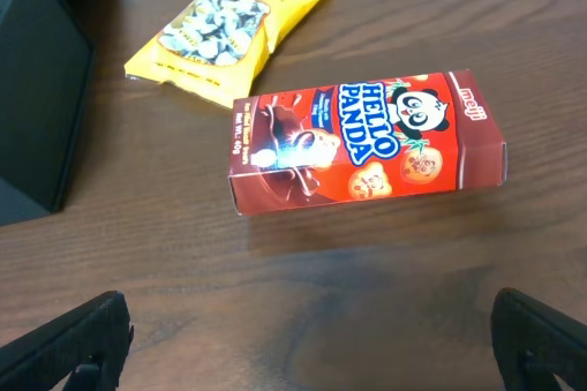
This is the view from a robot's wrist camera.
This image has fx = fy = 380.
Which direction, left or right, do you sweep the yellow packet at 207,54 to get it closer to the gripper, as the camera sees it?
[1] right
[2] left

1

If you stood behind the camera looking the way it points, which hand would be on the side of the Hello Panda box at 391,137: left or right?
[1] left
[2] right

2

